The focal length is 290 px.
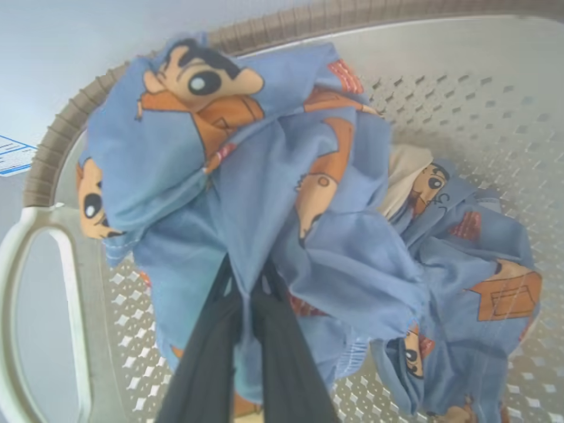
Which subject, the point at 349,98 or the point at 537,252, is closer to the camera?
the point at 349,98

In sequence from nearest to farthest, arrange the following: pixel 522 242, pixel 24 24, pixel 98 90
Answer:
pixel 24 24 → pixel 98 90 → pixel 522 242

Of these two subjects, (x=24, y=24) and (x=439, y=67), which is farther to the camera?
(x=439, y=67)

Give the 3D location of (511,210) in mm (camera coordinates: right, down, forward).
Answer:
(157, -1, 210)

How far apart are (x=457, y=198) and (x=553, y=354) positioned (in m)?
0.11

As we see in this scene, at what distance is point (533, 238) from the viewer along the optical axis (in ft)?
0.66

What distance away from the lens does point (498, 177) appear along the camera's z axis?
21.1 cm

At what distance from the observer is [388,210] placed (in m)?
0.21

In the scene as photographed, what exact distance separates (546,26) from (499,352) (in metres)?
0.18

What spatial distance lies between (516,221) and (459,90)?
0.10 meters

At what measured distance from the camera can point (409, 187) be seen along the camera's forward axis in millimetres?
208

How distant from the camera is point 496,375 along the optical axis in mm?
177

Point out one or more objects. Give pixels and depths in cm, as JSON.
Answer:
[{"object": "cream basket", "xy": [526, 88], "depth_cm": 16.1}]

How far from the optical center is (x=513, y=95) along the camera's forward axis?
16.8 cm

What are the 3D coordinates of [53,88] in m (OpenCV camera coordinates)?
(-0.115, -0.062, 0.132)

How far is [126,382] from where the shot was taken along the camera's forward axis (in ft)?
0.50

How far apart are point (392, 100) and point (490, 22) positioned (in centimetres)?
6.0

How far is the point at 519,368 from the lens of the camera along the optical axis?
0.19 m
